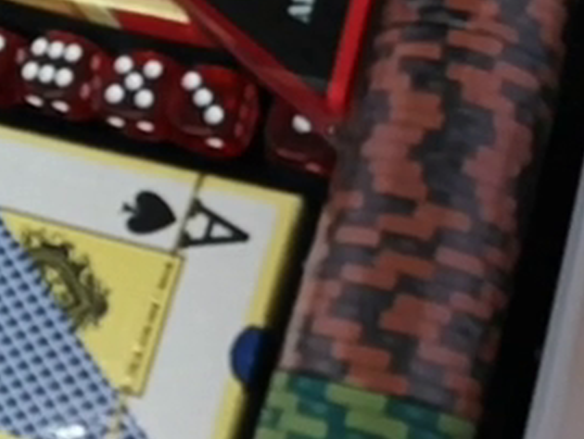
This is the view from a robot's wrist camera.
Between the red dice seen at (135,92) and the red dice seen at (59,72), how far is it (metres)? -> 0.019 metres
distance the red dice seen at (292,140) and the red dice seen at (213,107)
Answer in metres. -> 0.019 metres
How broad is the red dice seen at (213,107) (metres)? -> 0.018 metres
